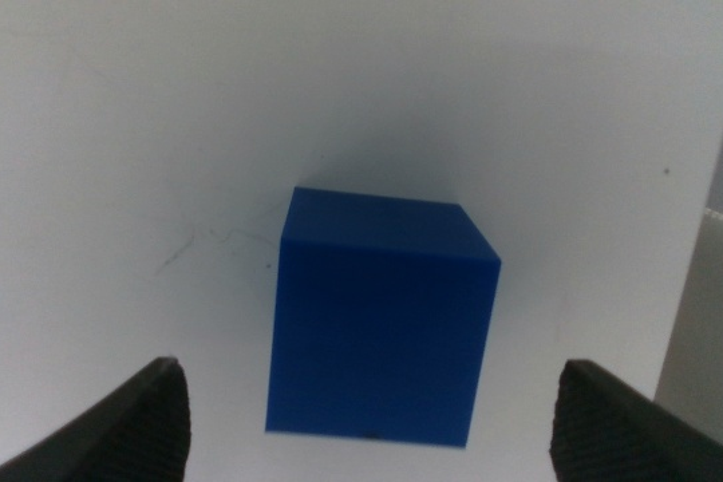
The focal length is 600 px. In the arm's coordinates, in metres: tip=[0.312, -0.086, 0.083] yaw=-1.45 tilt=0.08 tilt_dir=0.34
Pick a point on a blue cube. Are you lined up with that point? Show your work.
Blue cube: at (380, 315)
Spot straight below the gripper: (372, 350)
Gap right in the image: about 0.002 m
Gap up in the image: about 0.009 m
Image right, in the arm's axes = (cos(yaw), sin(yaw)) = (cos(-1.45), sin(-1.45)) = (0.121, -0.993)
Image up, in the arm's axes = (-sin(yaw), cos(yaw)) = (0.993, 0.121)
Move = gap right * image right + gap up * image up = 0.002 * (0.121, -0.993) + 0.009 * (0.993, 0.121) = (0.009, -0.001) m
New position = tip + move = (0.312, -0.086) + (0.009, -0.001) = (0.321, -0.087) m
Length of the move = sqrt(0.009^2 + (-0.001)^2) = 0.009 m
Lined up (within 0.02 m)? 0.009 < 0.02, so yes
